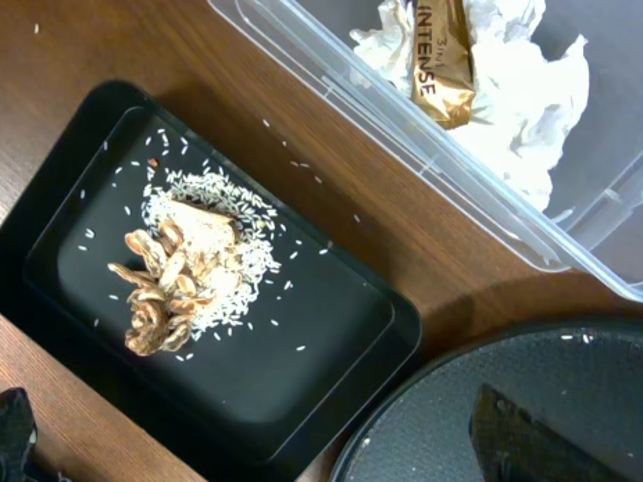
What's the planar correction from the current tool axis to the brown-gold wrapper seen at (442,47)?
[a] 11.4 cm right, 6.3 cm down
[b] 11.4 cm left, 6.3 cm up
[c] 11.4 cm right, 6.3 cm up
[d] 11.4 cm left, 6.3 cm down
[c]
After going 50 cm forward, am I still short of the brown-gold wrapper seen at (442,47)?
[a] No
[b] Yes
[a]
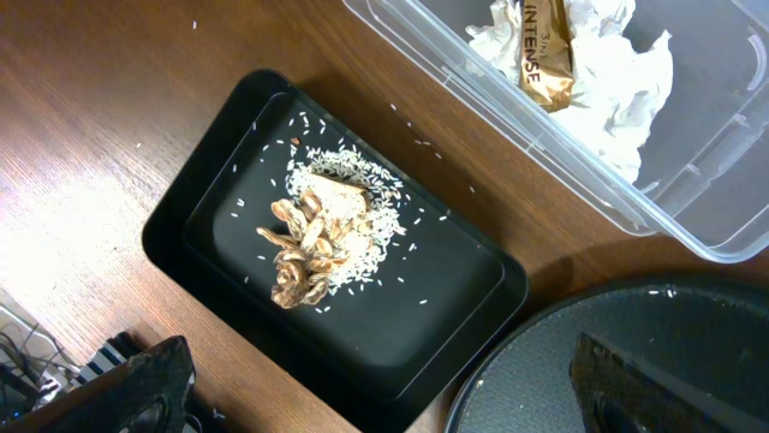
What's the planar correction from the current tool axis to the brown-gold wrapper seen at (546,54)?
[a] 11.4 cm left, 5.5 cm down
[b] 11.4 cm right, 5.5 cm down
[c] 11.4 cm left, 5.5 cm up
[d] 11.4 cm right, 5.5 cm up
[d]
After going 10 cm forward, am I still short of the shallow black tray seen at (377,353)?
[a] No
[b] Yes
[b]
